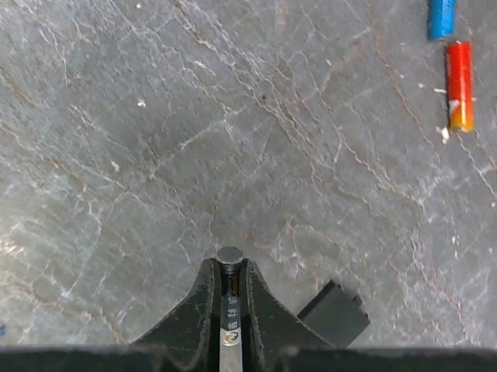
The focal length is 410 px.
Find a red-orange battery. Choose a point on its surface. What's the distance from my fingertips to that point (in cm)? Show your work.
Where the fingertips would meet: pixel (229, 268), depth ≈ 14.9 cm
Red-orange battery: pixel (460, 65), depth ≈ 19.3 cm
Forward = object depth − fingertip depth = 19.3 − 14.9 = 4.4 cm
Right of the fingertips ≈ 10.9 cm
Down from the fingertips ≈ -9.1 cm
Straight-line distance = √(forward² + right² + down²) = √(4.4² + 10.9² + (-9.1)²) = 14.9 cm
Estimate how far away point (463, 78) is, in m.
0.20
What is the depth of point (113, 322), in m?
0.18
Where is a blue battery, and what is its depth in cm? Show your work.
Location: (446, 23)
Edges: (430, 2), (455, 3)
Span in the image = √((455 − 430)² + (3 − 2)²) = 25 px
Physical span ≈ 1.0 cm
Depth = focal length × physical span / span in the image = 410 × 1.0 / 25 = 16.4 cm
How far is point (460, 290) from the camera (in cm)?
25.5
